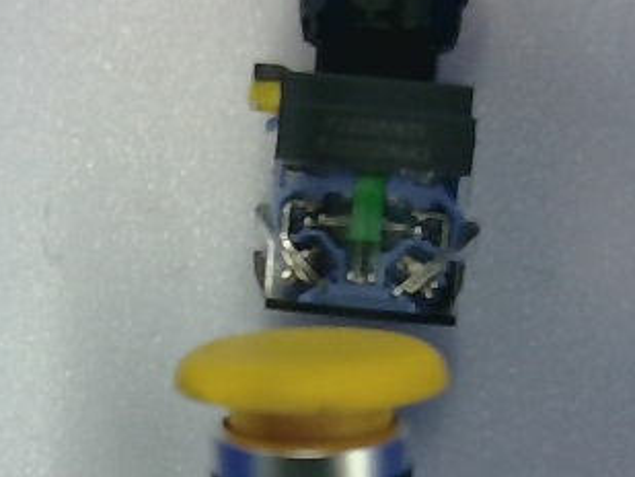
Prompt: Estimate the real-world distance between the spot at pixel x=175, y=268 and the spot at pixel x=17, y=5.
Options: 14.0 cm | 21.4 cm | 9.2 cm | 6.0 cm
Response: 6.0 cm

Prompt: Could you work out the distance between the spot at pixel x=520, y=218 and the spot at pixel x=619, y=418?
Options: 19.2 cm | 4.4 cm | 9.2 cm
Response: 4.4 cm

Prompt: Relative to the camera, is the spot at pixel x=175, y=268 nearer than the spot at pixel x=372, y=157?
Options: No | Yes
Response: No

